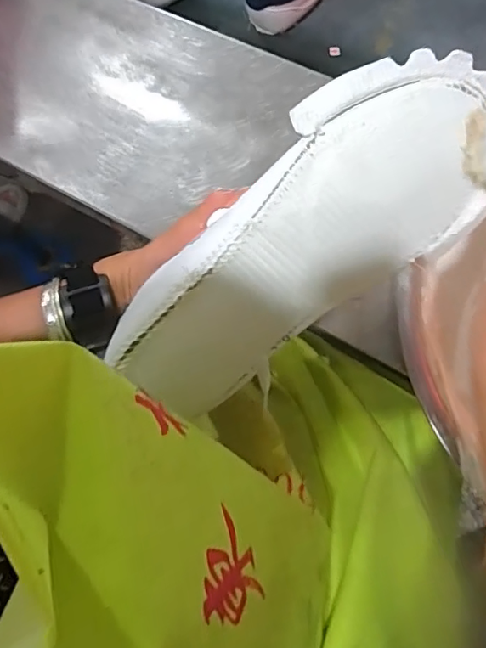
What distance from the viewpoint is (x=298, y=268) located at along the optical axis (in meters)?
0.293

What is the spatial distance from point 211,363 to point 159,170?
0.310m

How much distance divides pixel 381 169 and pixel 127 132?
1.259 ft

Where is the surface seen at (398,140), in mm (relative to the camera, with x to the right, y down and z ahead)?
(85, -102, 258)

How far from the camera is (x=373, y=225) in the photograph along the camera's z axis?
0.915 ft

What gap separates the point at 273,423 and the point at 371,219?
16.1 cm

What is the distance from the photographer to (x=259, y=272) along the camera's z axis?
0.963ft

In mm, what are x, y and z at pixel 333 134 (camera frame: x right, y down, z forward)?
(49, -103, 257)

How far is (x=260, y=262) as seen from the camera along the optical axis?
0.291m

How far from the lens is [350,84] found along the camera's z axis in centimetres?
25.3

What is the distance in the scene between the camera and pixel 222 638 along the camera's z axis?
0.705 feet

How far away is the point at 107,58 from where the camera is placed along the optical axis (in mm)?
568

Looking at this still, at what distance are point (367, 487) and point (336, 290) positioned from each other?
0.195m

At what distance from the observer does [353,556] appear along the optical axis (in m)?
0.409

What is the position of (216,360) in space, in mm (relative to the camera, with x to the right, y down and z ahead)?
(-12, 15, 323)

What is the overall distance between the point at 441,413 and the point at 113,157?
1.382ft

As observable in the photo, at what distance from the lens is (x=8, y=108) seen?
58.6cm
